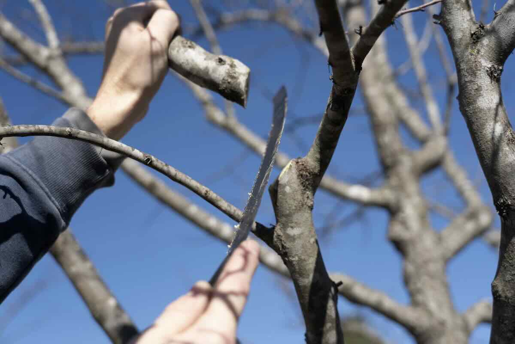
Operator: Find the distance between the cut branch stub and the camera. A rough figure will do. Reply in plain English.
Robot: The camera is 0.71 m from the cut branch stub.
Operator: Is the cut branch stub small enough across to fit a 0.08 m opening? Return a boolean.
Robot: true
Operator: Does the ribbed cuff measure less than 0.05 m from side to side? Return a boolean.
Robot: false
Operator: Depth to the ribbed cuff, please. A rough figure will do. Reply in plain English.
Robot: It's roughly 0.72 m from the lens.
